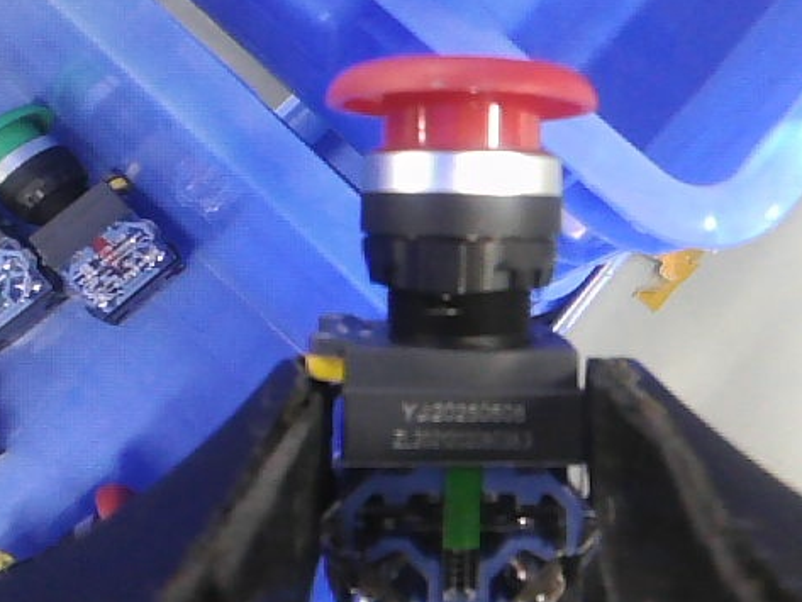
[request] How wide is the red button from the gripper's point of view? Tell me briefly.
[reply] Somewhere near 1.1 cm.
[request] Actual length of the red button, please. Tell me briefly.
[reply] It's 3.5 cm long.
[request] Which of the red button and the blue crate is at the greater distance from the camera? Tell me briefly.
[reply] The blue crate is the farther one.
